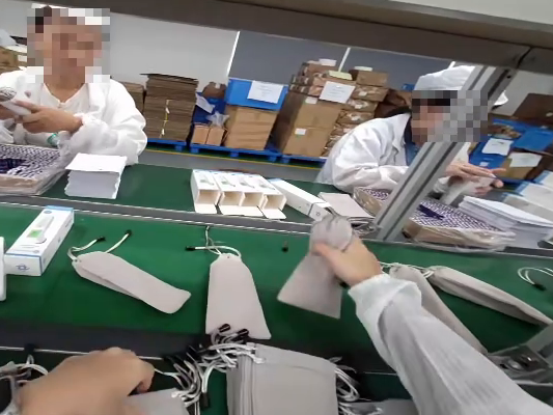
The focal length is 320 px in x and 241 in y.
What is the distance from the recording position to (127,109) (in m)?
0.87

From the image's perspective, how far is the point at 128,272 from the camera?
432 mm

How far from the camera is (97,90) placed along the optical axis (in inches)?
31.06

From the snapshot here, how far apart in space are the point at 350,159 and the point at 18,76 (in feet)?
3.35

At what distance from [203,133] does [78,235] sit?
2985 millimetres

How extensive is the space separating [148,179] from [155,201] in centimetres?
9.5

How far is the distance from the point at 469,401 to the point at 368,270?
0.17 m

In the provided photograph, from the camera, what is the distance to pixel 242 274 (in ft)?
1.66

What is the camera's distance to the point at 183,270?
509 millimetres

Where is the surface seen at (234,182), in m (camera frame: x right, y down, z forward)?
(-0.105, -0.082, 0.809)

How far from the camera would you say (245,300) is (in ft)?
1.52

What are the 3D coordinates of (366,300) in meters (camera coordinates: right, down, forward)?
(0.089, 0.131, 0.404)

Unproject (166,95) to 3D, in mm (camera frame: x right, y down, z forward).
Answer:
(-1069, -1494, 2973)

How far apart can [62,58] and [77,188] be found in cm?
49.1

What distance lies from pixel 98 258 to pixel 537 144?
5394 millimetres

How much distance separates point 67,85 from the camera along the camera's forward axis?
745mm

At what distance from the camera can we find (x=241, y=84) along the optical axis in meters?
3.05

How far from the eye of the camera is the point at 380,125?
1141 mm
